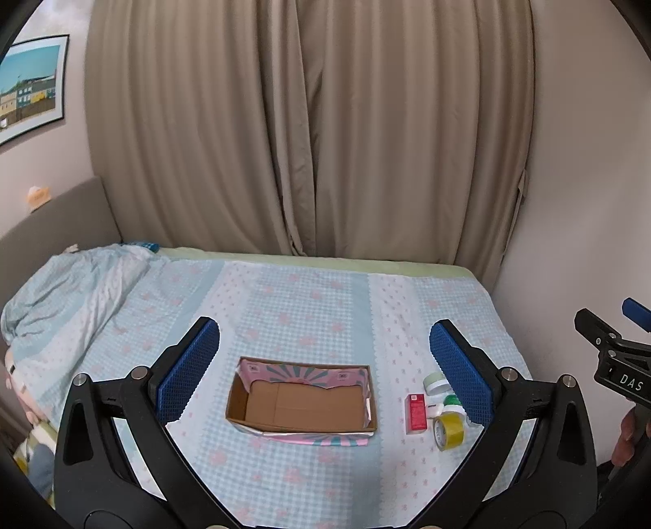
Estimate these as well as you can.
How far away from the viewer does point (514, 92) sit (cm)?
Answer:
62.7 cm
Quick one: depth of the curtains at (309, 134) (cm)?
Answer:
84.7 cm
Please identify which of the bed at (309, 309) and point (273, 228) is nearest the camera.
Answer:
The bed at (309, 309)
